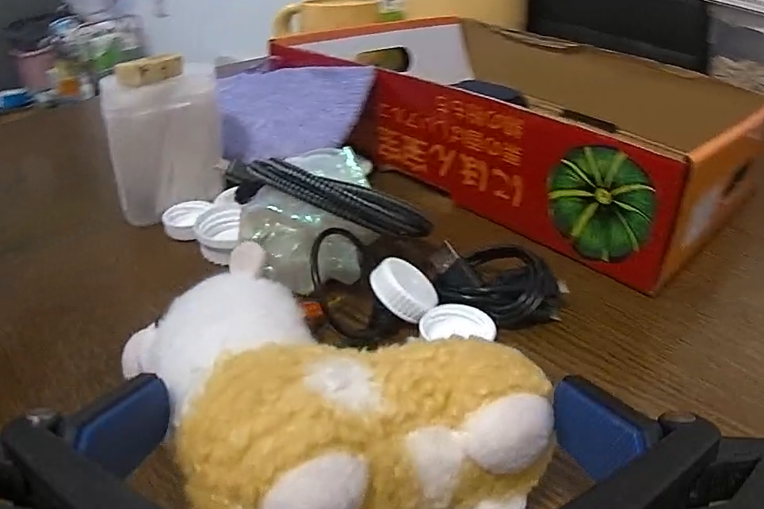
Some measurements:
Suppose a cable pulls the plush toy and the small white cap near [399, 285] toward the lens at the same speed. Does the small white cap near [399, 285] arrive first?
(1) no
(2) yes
1
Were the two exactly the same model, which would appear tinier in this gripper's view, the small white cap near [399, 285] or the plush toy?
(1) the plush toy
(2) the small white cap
2
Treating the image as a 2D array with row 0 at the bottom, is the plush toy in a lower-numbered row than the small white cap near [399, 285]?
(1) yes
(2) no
1
